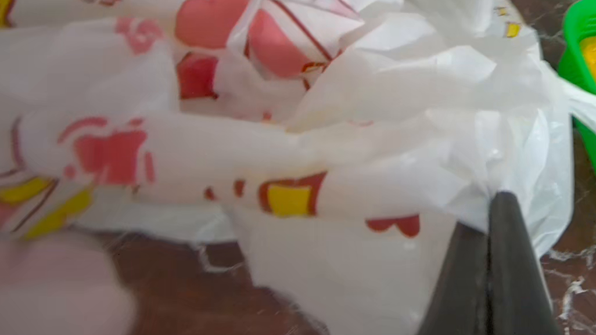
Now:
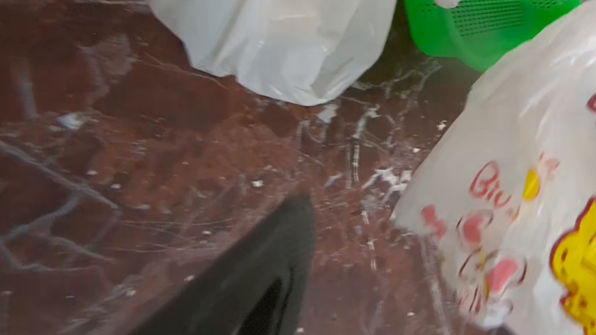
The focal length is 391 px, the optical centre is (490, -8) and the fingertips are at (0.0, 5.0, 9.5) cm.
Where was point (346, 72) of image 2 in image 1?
[541, 234]
